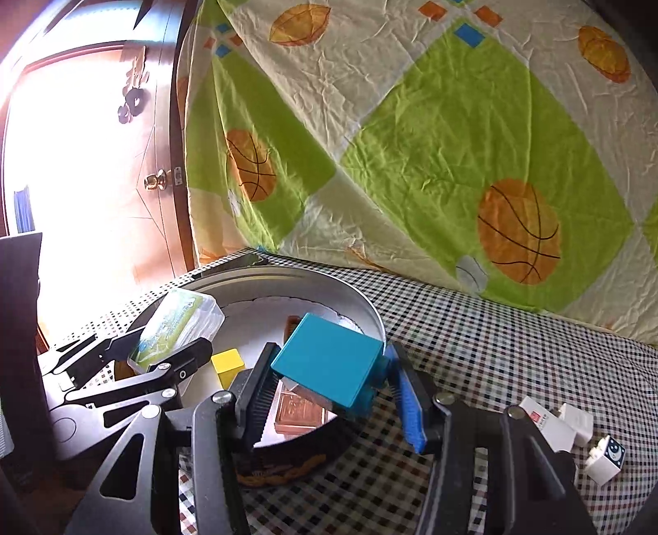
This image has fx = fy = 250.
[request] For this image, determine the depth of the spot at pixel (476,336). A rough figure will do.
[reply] 299 millimetres
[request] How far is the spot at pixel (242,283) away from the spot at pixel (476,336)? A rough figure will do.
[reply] 331 millimetres
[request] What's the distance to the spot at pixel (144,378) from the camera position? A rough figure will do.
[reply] 97 millimetres
